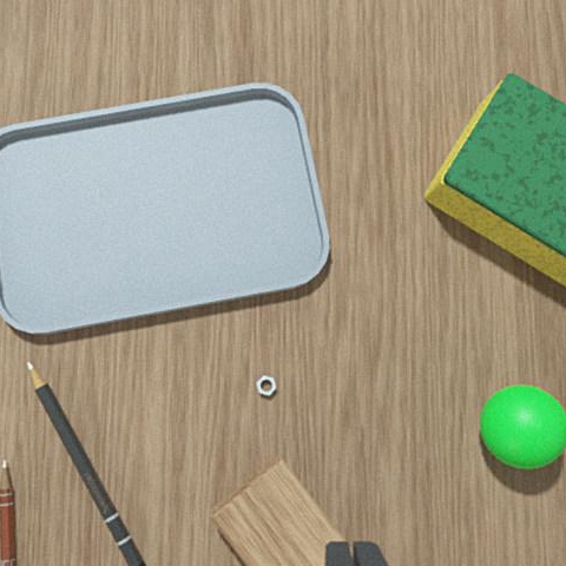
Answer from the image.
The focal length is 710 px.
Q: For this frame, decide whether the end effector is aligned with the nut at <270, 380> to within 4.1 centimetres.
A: No
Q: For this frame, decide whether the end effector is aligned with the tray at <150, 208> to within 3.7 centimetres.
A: No
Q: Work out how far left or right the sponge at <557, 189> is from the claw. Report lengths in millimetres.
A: Just about 149 millimetres right.
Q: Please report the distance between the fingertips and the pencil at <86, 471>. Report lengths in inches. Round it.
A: About 11 inches from the pencil at <86, 471>.
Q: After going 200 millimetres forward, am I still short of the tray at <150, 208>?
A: Yes
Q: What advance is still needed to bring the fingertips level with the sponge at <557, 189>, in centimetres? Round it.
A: 26 centimetres or so.
